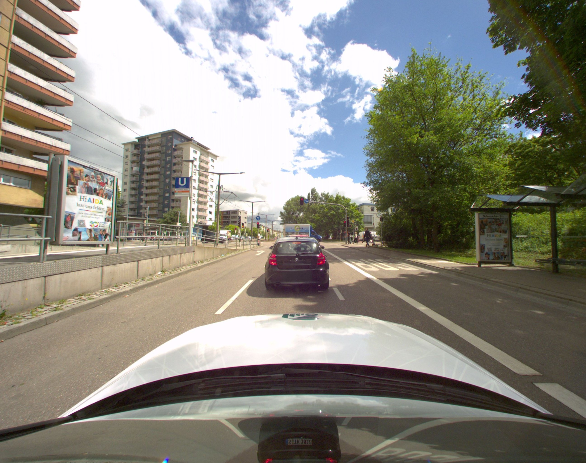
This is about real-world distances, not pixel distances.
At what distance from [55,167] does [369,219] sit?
62.5 metres

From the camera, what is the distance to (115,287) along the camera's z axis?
5.67 meters

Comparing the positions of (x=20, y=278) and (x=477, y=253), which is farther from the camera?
(x=477, y=253)

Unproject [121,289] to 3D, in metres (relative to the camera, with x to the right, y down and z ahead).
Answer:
(-4.45, 1.48, 5.55)

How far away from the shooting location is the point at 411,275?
770 centimetres

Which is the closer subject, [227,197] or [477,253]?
[477,253]

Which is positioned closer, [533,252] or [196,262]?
[196,262]

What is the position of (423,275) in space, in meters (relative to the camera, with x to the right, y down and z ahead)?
(4.45, 1.55, 7.72)

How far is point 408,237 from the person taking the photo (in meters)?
19.9

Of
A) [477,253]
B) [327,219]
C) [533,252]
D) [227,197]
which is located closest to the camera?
[477,253]

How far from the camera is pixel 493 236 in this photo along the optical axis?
9033 mm

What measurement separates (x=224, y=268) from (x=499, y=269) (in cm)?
1068

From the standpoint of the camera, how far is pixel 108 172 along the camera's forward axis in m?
5.66

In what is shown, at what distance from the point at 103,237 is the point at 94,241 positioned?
24 cm

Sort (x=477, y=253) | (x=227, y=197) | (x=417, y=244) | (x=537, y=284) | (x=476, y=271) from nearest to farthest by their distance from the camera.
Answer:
(x=537, y=284), (x=476, y=271), (x=477, y=253), (x=417, y=244), (x=227, y=197)

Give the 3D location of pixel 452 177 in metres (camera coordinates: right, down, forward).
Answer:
(9.65, -3.22, 13.65)

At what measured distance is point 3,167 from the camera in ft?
64.6

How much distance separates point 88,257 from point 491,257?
13440 mm

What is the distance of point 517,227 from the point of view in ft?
46.3

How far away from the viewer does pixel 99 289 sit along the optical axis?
17.7 ft

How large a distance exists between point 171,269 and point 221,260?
150 inches

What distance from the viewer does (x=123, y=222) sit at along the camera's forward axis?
20.5 feet

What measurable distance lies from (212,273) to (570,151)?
14518mm
